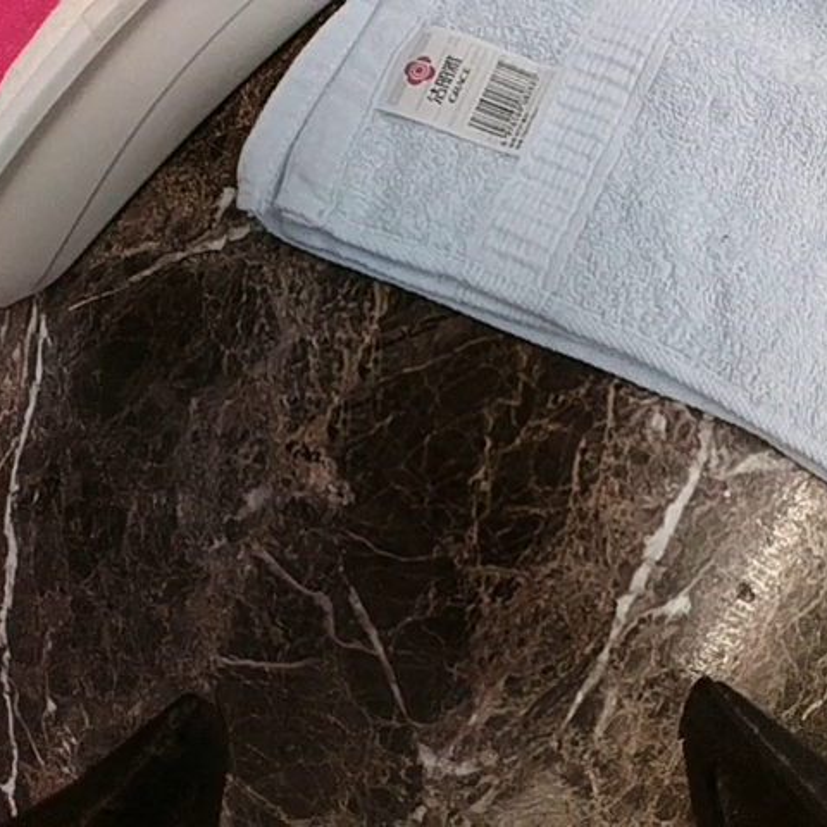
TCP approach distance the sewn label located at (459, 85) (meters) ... 0.110
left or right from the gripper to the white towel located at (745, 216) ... right
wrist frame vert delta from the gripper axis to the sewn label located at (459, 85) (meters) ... up: 0.111
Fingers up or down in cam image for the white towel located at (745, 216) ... up
